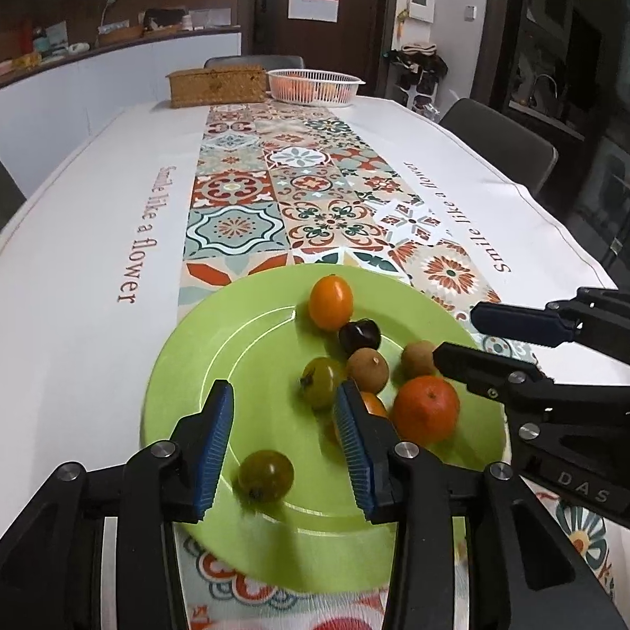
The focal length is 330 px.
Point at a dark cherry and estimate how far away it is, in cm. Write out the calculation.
Location: (358, 336)
Edge pixels: (338, 342), (380, 331)
Span in pixels = sqrt((380 - 338)^2 + (342 - 331)^2) = 43 px
True span ≈ 2.8 cm
Depth = focal length * true span / span in pixels = 330 * 2.8 / 43 = 21.5 cm
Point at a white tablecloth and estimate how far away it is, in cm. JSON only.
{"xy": [77, 243], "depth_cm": 30.3}
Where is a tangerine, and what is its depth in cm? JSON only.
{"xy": [426, 410], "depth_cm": 15.5}
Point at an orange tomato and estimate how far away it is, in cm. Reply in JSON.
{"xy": [331, 302], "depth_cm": 20.9}
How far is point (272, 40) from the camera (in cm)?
159.9
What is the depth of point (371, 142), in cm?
53.5
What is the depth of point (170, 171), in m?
0.42
